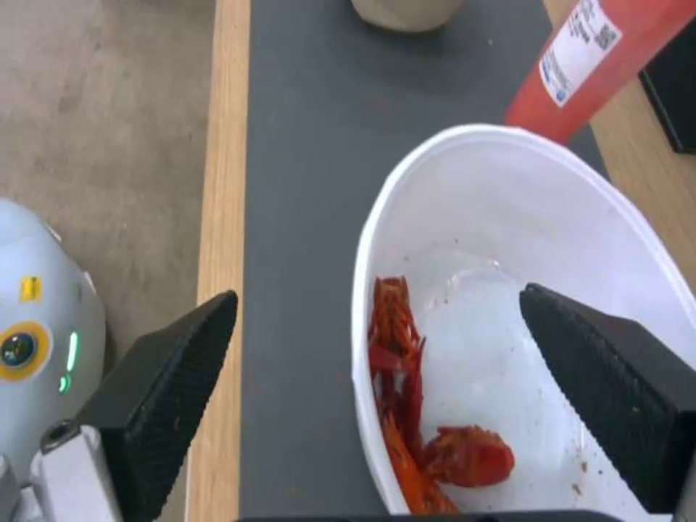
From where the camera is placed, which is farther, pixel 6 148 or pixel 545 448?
pixel 6 148

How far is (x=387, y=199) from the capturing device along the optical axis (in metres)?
0.199

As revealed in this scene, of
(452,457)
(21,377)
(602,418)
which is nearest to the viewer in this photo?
(602,418)

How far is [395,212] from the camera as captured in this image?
22.1 cm

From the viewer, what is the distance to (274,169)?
29.5cm

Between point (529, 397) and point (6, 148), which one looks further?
point (6, 148)

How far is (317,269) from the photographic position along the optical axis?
275mm

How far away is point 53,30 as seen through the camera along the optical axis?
3.904ft

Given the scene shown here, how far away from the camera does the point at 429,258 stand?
294mm

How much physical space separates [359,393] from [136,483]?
108 millimetres

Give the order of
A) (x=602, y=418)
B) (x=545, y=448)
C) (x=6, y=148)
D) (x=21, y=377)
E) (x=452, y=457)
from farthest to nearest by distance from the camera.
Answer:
(x=6, y=148) → (x=21, y=377) → (x=545, y=448) → (x=452, y=457) → (x=602, y=418)

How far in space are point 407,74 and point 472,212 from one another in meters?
0.157

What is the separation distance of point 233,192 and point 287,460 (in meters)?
0.159

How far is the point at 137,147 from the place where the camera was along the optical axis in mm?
1127

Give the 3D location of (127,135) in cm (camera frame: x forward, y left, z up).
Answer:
(113.2, 71.7, 31.7)

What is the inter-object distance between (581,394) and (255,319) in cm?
20.5

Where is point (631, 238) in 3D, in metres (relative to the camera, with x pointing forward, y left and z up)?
(0.243, -0.197, 0.014)

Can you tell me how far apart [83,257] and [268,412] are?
1040mm

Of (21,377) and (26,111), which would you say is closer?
(21,377)

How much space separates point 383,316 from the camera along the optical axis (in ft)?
0.767

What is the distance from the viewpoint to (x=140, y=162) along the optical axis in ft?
3.649

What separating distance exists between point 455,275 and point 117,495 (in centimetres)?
26.6

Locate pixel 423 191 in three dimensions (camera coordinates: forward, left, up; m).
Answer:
(0.241, -0.051, 0.038)
